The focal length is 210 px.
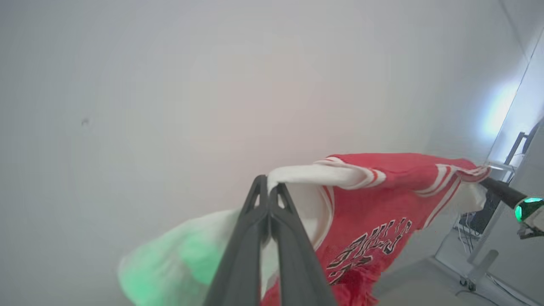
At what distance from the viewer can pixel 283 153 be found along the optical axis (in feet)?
0.953

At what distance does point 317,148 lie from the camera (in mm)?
322

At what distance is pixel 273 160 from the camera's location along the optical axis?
28.6cm

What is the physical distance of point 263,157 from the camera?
0.909 feet

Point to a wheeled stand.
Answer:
(476,268)

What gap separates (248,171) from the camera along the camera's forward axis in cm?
27.3

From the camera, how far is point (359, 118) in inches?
13.72

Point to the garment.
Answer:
[374, 199]
